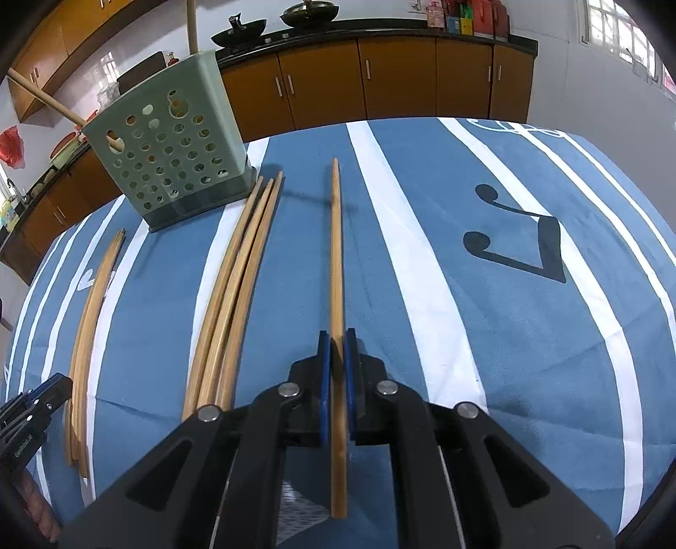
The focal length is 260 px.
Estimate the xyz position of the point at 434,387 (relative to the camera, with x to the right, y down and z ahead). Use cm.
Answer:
(4.7, 5.4, 11.1)

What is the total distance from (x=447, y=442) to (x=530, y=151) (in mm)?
353

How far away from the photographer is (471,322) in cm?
12.8

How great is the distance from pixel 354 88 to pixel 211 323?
1.353 m

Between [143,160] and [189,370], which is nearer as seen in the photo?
[189,370]

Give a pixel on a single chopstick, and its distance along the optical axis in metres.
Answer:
[337,254], 0.166 metres

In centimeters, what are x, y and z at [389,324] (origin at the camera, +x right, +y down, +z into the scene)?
(2.8, 2.6, 13.5)

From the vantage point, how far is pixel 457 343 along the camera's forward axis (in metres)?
0.122

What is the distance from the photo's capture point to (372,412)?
0.236 feet

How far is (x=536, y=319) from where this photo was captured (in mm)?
119

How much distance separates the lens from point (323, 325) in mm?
141

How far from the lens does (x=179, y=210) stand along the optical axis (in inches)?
8.67

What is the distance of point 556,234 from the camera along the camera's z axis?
155mm

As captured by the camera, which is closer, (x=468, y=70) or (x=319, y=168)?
(x=319, y=168)

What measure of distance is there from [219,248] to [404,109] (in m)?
1.416

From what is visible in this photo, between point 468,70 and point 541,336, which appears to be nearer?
point 541,336

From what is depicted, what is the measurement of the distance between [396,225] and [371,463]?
150mm

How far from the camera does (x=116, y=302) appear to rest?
0.176 m
